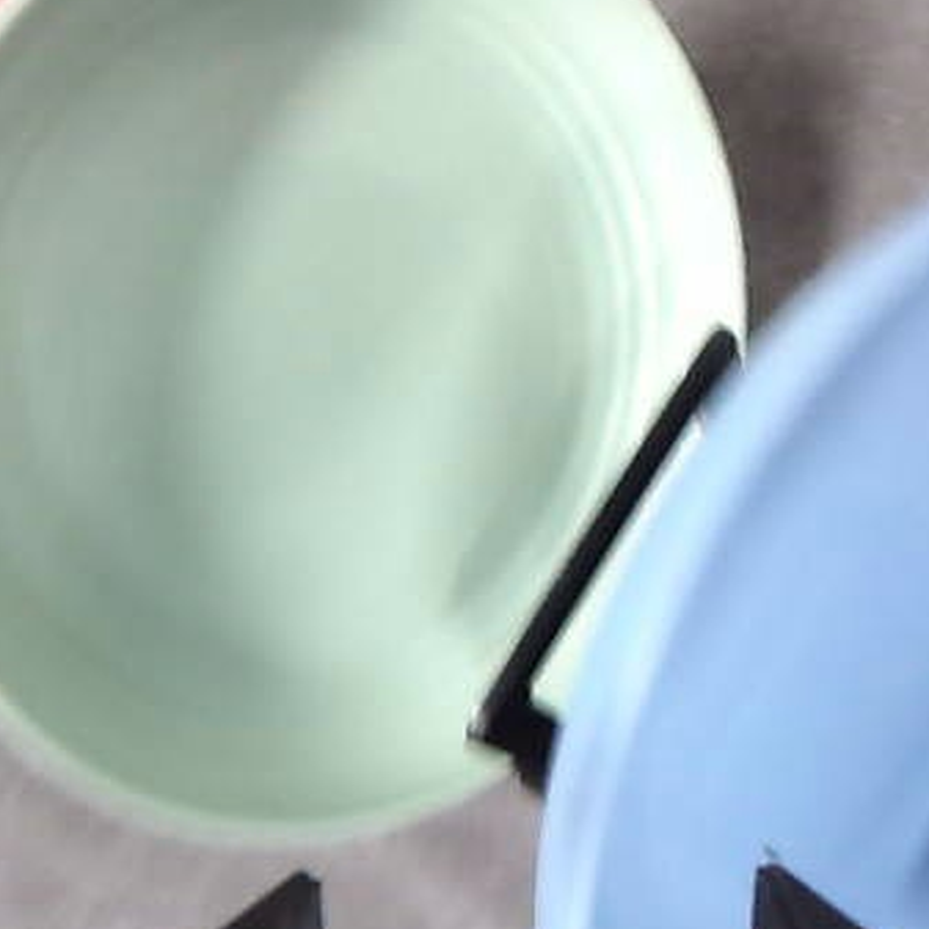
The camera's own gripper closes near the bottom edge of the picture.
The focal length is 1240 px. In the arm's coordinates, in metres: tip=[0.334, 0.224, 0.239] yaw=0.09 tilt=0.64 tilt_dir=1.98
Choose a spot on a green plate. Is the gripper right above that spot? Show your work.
Green plate: at (290, 370)
Where the gripper would land: (649, 913)
Offset right in the image ≈ -0.080 m
Offset up in the image ≈ 0.114 m
Image right, in the arm's axes = (cos(yaw), sin(yaw)) = (cos(0.09), sin(0.09)) = (0.996, 0.090)
Image up, in the arm's axes = (-sin(yaw), cos(yaw)) = (-0.090, 0.996)
Move = offset right × image right + offset up × image up = -0.080 × (0.996, 0.090) + 0.114 × (-0.090, 0.996) = (-0.090, 0.106) m
Goal = tip + move = (0.334, 0.224) + (-0.090, 0.106) = (0.244, 0.330) m
Length of the move = √((-0.090)² + 0.106²) = 0.139 m
Lined up (within 0.02 m)? 0.139 ≥ 0.02, so no
